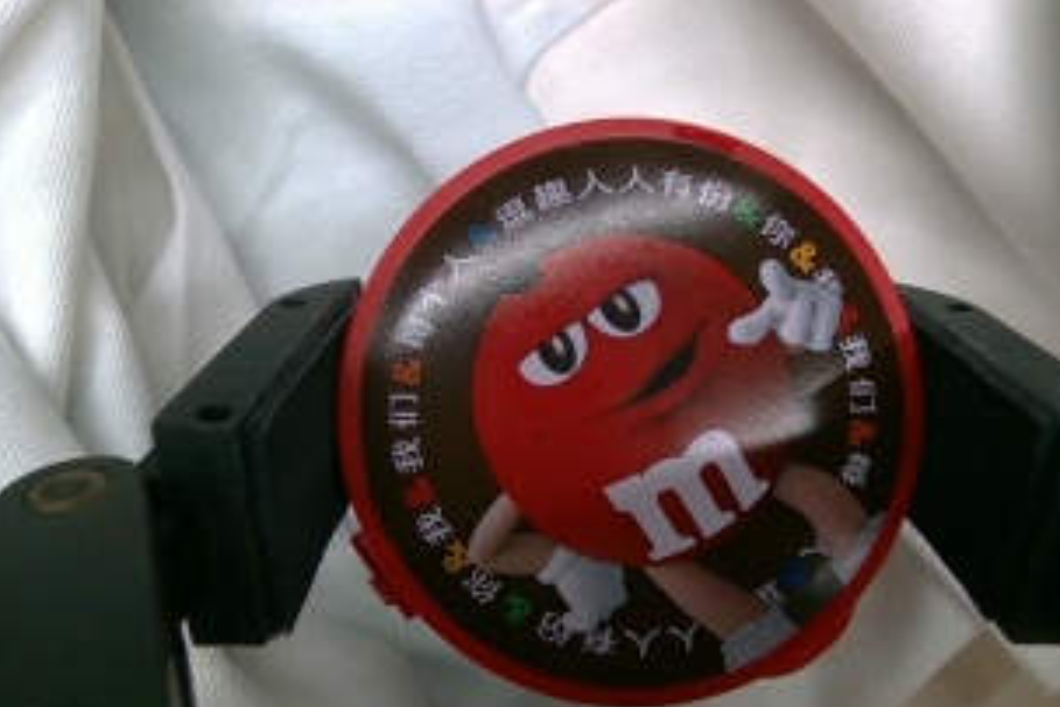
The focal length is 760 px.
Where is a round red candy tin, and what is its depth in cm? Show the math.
Location: (631, 393)
Edge pixels: (629, 120), (629, 705)
Apparent size = 705 - 120 = 585 px
Physical size ≈ 5.6 cm
Distance from the camera = focal length * physical size / apparent size = 760 * 5.6 / 585 = 7.3 cm
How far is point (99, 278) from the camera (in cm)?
12.6
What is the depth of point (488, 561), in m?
0.071
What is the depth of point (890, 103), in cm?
15.2
